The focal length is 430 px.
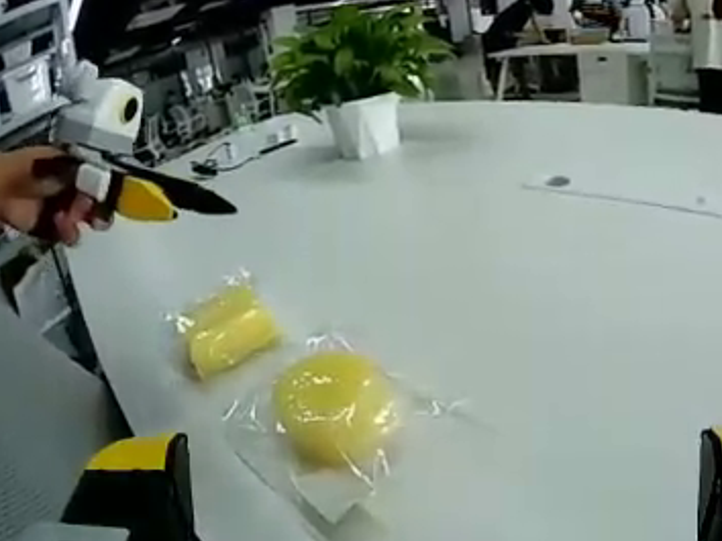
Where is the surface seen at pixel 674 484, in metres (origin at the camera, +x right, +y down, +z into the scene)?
(0.168, 0.127, 0.173)

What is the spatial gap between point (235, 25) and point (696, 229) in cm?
682.4

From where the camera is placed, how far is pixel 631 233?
1.340 ft

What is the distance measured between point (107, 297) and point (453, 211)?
21.85 inches

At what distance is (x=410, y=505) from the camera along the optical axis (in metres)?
0.23

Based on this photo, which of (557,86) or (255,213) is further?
(557,86)

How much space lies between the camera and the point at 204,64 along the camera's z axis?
5.60 metres

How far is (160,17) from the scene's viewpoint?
497.3cm

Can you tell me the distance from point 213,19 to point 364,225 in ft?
21.25

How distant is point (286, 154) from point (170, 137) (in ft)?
17.47

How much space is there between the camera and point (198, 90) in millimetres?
5669

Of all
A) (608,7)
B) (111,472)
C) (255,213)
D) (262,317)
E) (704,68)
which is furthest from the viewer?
(608,7)

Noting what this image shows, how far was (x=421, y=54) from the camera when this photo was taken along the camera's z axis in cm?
79.6

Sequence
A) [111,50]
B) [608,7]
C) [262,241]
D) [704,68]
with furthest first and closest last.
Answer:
[111,50]
[608,7]
[704,68]
[262,241]

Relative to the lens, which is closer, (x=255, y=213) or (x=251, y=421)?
(x=251, y=421)

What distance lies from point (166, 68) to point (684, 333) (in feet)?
21.94

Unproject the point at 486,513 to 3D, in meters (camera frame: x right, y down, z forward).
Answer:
(0.063, 0.137, 0.206)

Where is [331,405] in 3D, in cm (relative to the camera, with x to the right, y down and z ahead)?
(-2.1, 8.4, 26.3)

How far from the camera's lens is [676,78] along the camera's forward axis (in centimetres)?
223.5

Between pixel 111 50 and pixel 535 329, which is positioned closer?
pixel 535 329

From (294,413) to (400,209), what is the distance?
40.6cm

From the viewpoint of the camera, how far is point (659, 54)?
227.1cm

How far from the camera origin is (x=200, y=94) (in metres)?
5.69
